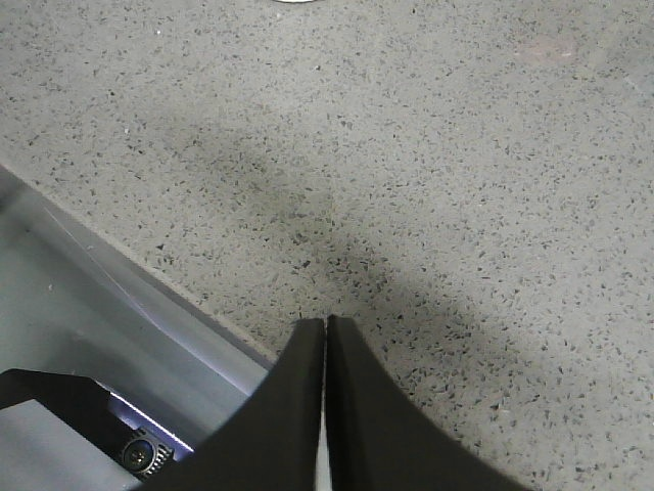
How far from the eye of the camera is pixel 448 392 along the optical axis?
20.5 cm

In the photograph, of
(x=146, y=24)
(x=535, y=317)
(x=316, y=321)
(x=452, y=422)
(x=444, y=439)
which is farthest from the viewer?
(x=146, y=24)

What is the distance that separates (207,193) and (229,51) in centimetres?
8.9

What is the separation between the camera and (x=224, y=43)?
277 mm

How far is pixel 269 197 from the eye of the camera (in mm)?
238

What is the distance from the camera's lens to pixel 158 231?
0.744 ft

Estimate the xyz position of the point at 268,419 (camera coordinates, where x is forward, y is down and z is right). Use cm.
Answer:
(7.3, 2.7, -0.8)

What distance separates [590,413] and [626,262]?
0.075 metres

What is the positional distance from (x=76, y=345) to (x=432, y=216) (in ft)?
2.906

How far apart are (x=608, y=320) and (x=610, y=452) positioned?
2.15 inches

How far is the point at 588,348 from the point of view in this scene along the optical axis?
217 millimetres

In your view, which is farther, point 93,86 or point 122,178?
point 93,86

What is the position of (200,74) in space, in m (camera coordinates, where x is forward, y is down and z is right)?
(0.267, -0.084, -0.065)

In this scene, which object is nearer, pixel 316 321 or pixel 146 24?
pixel 316 321

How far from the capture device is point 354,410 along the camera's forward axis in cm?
7.6

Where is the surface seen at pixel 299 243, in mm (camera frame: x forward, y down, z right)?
(228, 5, -11)

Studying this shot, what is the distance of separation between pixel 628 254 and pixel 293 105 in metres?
0.178

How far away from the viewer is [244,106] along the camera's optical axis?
0.260 m

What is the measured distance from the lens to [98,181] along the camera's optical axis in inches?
9.27

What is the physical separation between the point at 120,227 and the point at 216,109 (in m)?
0.077

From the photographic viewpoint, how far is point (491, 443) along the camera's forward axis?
0.650 ft

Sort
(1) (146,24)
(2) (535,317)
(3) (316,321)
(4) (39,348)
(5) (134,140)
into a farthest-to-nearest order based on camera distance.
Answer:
1. (4) (39,348)
2. (1) (146,24)
3. (5) (134,140)
4. (2) (535,317)
5. (3) (316,321)

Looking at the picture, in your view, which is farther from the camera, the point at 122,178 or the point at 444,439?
the point at 122,178
